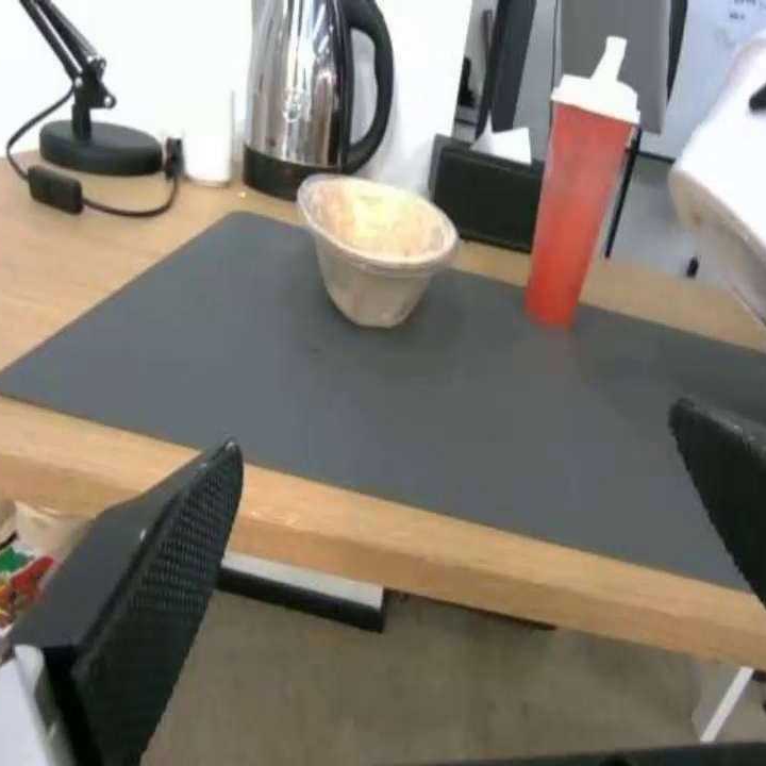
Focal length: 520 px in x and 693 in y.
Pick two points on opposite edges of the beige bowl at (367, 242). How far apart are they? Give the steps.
Real span ~ 15.0 cm
Opposite edges: (300, 188), (425, 289)
Span in pixels = sqrt((425 - 300)**2 + (289 - 188)**2) = 161 px
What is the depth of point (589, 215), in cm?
52.7
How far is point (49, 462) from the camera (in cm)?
28.0
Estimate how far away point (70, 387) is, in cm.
32.8
